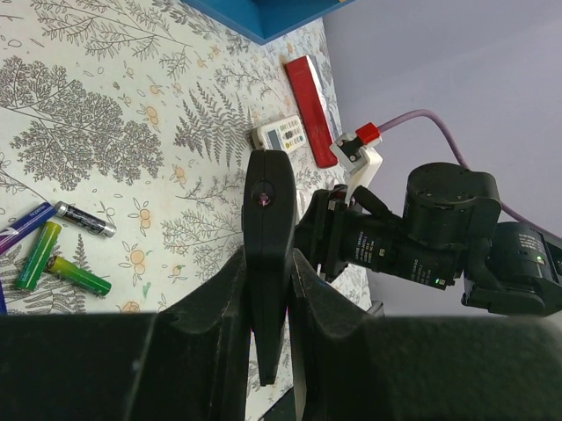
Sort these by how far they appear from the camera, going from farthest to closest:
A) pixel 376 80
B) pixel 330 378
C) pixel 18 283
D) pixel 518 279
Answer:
pixel 376 80 → pixel 518 279 → pixel 18 283 → pixel 330 378

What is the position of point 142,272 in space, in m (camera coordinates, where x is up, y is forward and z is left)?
(-0.050, 0.275, 0.112)

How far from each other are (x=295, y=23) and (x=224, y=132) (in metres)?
0.205

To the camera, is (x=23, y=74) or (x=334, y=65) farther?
(x=334, y=65)

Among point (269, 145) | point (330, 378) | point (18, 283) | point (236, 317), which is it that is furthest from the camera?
point (269, 145)

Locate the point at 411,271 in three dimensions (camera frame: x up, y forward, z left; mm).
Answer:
(-58, 330, -124)

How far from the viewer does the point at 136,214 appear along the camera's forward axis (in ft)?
0.916

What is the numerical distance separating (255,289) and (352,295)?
2.021 feet

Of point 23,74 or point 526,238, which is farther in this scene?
point 526,238

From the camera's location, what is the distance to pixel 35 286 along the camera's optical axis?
0.201 meters

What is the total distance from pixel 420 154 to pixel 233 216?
1.728ft

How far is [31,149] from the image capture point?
0.217m

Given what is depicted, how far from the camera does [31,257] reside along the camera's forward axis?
0.665 feet

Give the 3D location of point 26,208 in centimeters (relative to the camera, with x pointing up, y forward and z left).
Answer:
(0.1, 20.9, 15.9)

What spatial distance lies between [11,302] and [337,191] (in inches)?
11.06

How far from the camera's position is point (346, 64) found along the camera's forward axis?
830 mm

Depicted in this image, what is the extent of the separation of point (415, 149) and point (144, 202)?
637 millimetres

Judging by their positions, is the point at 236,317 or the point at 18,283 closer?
the point at 236,317

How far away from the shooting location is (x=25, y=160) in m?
0.213

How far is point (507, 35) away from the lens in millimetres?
671

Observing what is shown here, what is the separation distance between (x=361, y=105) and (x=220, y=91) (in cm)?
49.6

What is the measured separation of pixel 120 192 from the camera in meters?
0.268

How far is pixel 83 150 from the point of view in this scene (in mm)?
248
